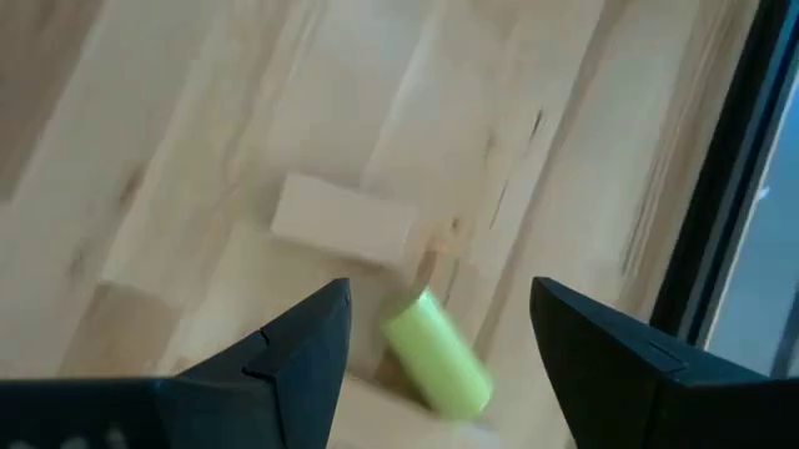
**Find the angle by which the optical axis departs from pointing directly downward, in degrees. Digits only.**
10

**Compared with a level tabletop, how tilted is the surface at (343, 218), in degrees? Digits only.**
2

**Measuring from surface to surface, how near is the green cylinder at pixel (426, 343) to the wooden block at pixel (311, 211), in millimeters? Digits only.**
17

